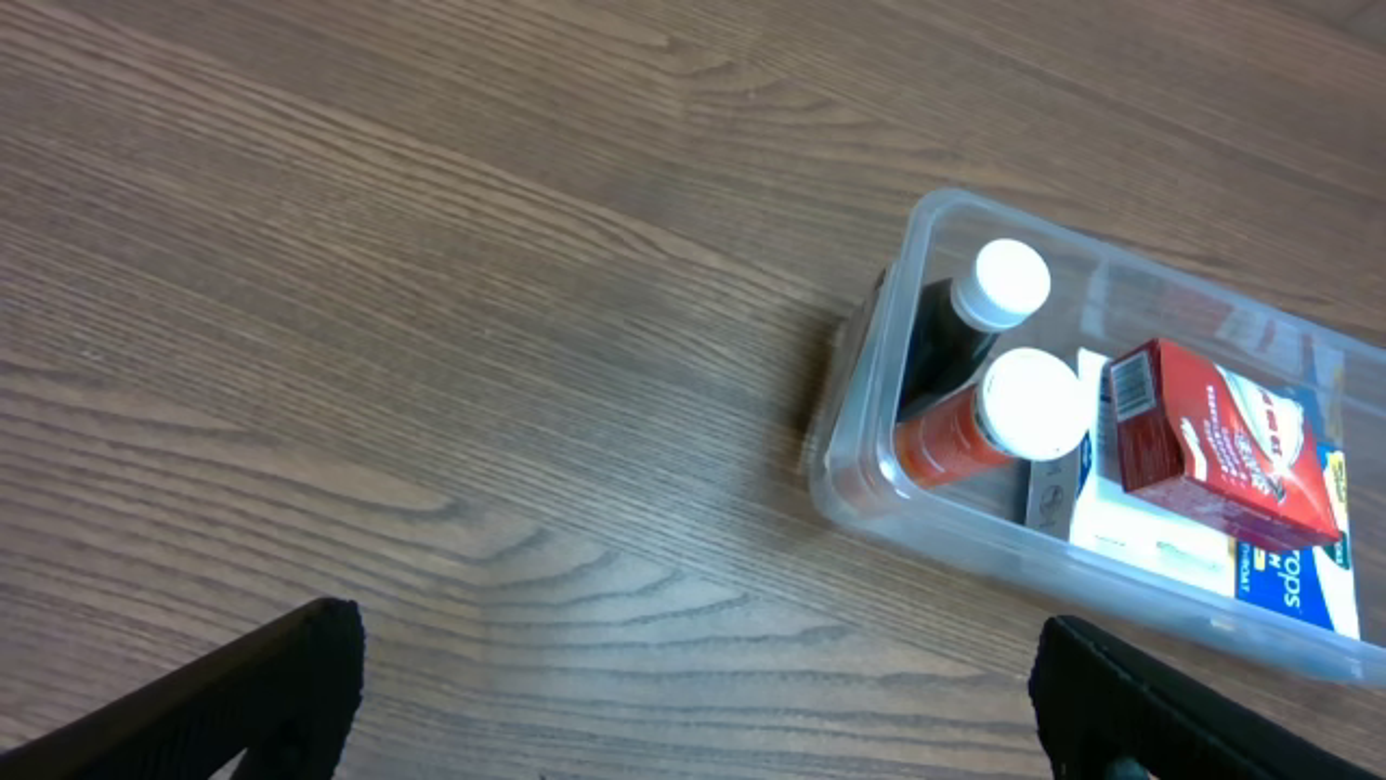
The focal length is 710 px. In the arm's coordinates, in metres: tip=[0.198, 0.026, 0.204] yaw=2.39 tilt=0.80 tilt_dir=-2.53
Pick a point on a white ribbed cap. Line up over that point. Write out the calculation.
White ribbed cap: at (999, 295)
Spot straight below the gripper: (584, 633)
Gap right in the picture ≈ 0.131 m
Gap up in the picture ≈ 0.114 m
Picture right, in the arm's axes = (cos(yaw), sin(yaw)) = (cos(2.39), sin(2.39)) = (-0.731, 0.683)
Picture up, in the arm's axes = (-sin(yaw), cos(yaw)) = (-0.683, -0.731)
Move = gap right * picture right + gap up * picture up = 0.131 * (-0.731, 0.683) + 0.114 * (-0.683, -0.731) = (-0.174, 0.006) m
Target = tip + move = (0.198, 0.026) + (-0.174, 0.006) = (0.024, 0.032) m
Length of the move = sqrt((-0.174)^2 + 0.006^2) = 0.174 m
Lined up before moving (within 0.02 m)? 0.174 >= 0.02, so no
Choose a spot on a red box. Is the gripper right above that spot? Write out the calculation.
Red box: at (1215, 436)
Spot straight below the gripper: (584, 633)
Gap right in the picture ≈ 0.260 m
Gap up in the picture ≈ 0.082 m
Picture right, in the arm's axes = (cos(yaw), sin(yaw)) = (cos(2.39), sin(2.39)) = (-0.731, 0.683)
Picture up, in the arm's axes = (-sin(yaw), cos(yaw)) = (-0.683, -0.731)
Move = gap right * picture right + gap up * picture up = 0.260 * (-0.731, 0.683) + 0.082 * (-0.683, -0.731) = (-0.246, 0.118) m
Target = tip + move = (0.198, 0.026) + (-0.246, 0.118) = (-0.048, 0.144) m
Length of the move = sqrt((-0.246)^2 + 0.118^2) = 0.273 m
Lined up (within 0.02 m)? 0.273 >= 0.02, so no
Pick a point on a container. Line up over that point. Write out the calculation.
Container: at (1122, 302)
Spot straight below the gripper: (584, 633)
Gap right in the picture ≈ 0.220 m
Gap up in the picture ≈ 0.138 m
Picture right, in the arm's axes = (cos(yaw), sin(yaw)) = (cos(2.39), sin(2.39)) = (-0.731, 0.683)
Picture up, in the arm's axes = (-sin(yaw), cos(yaw)) = (-0.683, -0.731)
Move = gap right * picture right + gap up * picture up = 0.220 * (-0.731, 0.683) + 0.138 * (-0.683, -0.731) = (-0.255, 0.049) m
Target = tip + move = (0.198, 0.026) + (-0.255, 0.049) = (-0.057, 0.075) m
Length of the move = sqrt((-0.255)^2 + 0.049^2) = 0.260 m
Lined up before moving (within 0.02 m)? 0.260 >= 0.02, so no
